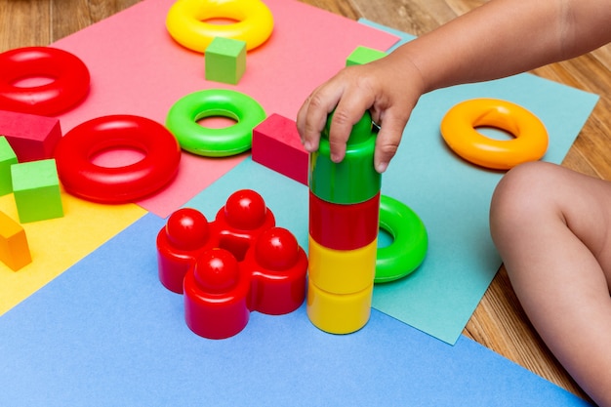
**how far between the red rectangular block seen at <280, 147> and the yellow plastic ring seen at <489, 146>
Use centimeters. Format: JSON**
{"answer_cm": 17.4}

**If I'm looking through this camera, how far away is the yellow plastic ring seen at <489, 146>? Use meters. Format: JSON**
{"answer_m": 0.915}

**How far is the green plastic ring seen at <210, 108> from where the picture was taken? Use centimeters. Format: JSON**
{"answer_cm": 96.0}

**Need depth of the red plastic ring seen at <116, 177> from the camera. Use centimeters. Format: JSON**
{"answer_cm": 85.3}

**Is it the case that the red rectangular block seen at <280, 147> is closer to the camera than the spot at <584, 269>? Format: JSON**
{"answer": false}

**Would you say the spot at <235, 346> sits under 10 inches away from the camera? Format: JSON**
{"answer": false}

